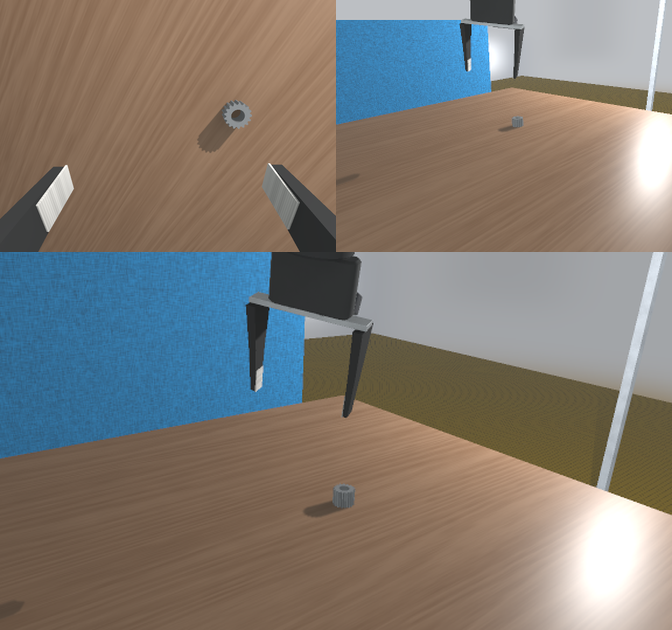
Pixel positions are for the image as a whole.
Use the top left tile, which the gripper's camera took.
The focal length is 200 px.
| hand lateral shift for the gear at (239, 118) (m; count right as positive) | +0.075 |
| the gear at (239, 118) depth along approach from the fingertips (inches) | 4.1 |
